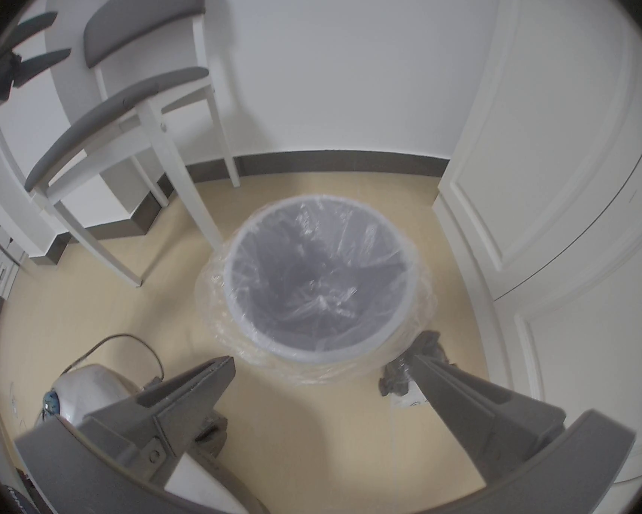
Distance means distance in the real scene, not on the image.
What is the distance between the spot at pixel x=265, y=161 and the spot at pixel x=330, y=113, measured point to point?
Answer:
They're about 0.298m apart.
I want to know how far the spot at pixel x=419, y=151 is from the camera.
Answer:
The depth is 0.663m.
Say the depth of the spot at pixel x=180, y=128.
Answer:
That's 0.536m.
Range to the spot at pixel x=232, y=301?
Answer:
It's 0.193m away.
How far does the camera sit from the spot at pixel x=287, y=344?
Answer:
The camera is 0.173m from the spot at pixel x=287, y=344.
How far is the spot at pixel x=330, y=113 from where the picture was taken?
Answer:
0.561m.
